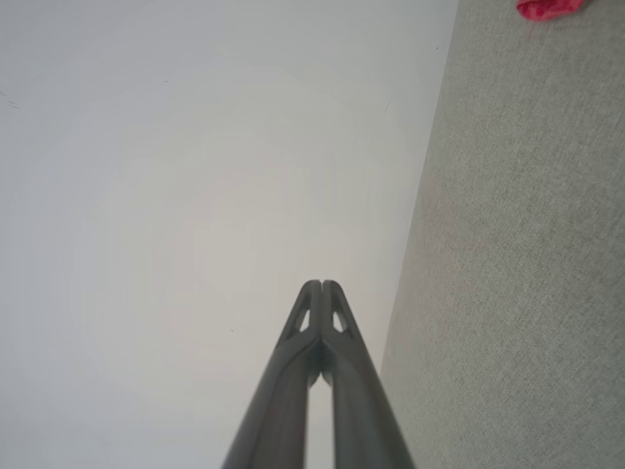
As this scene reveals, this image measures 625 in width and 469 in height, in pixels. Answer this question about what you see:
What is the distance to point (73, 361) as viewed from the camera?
0.621 meters

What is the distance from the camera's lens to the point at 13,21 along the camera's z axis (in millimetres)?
394

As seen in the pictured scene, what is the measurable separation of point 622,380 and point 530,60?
0.533 feet

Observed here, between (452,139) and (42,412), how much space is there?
0.907 meters

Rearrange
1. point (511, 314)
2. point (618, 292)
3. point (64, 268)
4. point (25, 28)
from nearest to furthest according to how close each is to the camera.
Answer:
point (618, 292) → point (511, 314) → point (25, 28) → point (64, 268)

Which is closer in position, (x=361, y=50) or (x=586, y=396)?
(x=586, y=396)

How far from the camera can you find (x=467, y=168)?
0.797 feet

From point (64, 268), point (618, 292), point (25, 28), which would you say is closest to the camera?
point (618, 292)

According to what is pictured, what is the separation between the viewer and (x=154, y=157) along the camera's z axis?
19.11 inches

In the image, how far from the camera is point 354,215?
562 mm

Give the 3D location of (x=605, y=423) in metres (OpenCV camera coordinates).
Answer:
(0.121, 0.078, 0.126)

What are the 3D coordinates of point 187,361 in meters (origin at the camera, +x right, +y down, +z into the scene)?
(-0.251, 0.256, 0.647)

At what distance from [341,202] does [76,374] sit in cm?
61.8

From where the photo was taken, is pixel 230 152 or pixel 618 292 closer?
pixel 618 292

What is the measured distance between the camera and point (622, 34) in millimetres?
119

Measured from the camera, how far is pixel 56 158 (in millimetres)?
471

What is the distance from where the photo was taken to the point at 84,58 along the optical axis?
1.383 feet

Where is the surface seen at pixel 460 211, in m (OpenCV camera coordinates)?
(0.117, -0.018, 0.254)

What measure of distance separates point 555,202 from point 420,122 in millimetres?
403

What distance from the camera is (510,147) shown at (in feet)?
0.625

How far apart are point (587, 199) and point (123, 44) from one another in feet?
1.714

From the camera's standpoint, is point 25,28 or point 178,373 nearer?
point 25,28

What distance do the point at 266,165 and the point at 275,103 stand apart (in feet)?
0.307
